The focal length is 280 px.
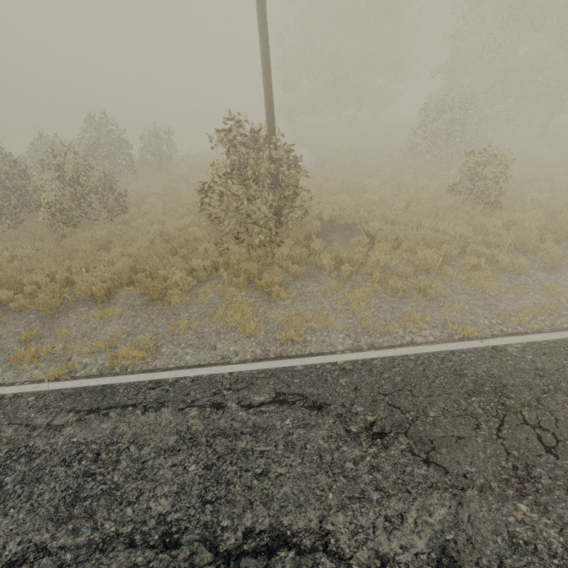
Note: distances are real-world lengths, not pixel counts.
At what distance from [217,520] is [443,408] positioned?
3.26 m

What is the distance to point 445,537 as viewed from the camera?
2.90 m

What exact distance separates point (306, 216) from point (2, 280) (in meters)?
8.98

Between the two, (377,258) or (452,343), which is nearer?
(452,343)

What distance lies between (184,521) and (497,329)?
5979mm

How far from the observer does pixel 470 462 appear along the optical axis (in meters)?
3.45

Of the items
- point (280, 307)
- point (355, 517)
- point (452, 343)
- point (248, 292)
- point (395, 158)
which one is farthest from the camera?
point (395, 158)

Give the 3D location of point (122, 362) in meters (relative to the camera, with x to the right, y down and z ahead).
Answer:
(-3.12, 1.51, 5.48)

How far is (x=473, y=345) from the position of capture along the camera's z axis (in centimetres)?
504

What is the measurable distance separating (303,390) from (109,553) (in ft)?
9.35

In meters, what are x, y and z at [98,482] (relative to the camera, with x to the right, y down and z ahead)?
(-2.33, 2.50, 3.57)

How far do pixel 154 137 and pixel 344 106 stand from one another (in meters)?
15.4

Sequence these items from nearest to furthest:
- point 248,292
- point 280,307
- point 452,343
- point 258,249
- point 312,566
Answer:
point 312,566 → point 452,343 → point 280,307 → point 248,292 → point 258,249

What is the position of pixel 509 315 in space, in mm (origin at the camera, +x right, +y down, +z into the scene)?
(4576, 638, 5754)

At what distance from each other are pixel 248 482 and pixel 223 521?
1.48 ft

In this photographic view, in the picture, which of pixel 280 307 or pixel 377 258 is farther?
pixel 377 258

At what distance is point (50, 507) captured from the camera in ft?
11.1

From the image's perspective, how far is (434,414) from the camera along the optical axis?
157 inches

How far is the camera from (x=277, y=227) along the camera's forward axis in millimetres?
8062

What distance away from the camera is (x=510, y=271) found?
705 cm

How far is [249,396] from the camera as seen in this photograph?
4480mm

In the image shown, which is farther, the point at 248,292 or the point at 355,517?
the point at 248,292
